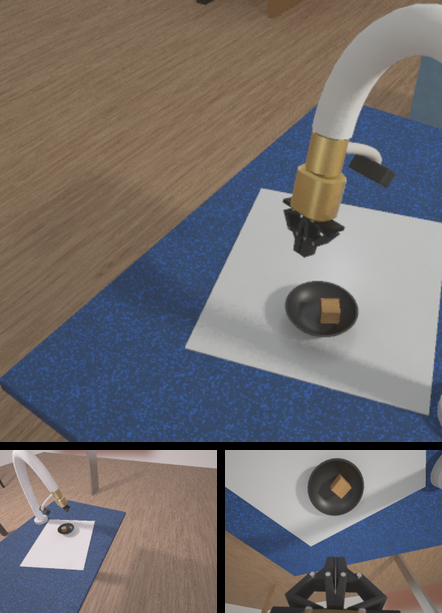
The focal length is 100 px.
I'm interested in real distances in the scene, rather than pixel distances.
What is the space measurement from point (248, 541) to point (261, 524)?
0.091 metres

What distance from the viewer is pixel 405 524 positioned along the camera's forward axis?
29.8cm

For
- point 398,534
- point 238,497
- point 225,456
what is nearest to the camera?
point 225,456

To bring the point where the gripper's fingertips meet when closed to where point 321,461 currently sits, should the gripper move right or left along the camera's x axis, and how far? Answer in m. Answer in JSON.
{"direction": "left", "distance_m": 0.024}

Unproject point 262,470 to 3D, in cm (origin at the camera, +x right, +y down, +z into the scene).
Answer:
(-12.7, -11.0, 17.7)

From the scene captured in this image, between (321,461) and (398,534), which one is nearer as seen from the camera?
(321,461)

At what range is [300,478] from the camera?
0.190m

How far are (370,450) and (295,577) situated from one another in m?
2.588

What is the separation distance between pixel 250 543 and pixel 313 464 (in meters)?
0.304

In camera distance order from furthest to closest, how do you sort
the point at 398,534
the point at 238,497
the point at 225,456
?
the point at 398,534
the point at 238,497
the point at 225,456

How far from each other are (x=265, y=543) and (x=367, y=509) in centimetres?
32.2

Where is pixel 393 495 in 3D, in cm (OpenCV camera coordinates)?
(14.1, -8.3, 23.0)

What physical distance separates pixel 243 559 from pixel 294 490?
211.1cm

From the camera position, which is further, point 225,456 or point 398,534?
point 398,534

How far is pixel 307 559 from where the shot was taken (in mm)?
396

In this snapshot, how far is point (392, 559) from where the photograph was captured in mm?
2024

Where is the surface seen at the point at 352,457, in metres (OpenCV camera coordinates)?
(0.033, -0.130, 0.174)

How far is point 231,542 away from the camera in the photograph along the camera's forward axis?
4.458 feet

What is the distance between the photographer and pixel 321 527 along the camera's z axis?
28.0 centimetres

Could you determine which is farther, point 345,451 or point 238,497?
point 238,497

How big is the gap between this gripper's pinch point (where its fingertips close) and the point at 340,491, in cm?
12.8

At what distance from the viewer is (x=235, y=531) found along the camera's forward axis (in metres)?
0.272

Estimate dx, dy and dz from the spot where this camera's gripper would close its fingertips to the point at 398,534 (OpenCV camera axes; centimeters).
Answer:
(21.4, -3.0, 20.5)

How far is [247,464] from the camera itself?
17.0 cm

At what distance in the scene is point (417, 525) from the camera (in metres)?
0.306

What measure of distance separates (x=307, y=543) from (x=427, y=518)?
0.369m
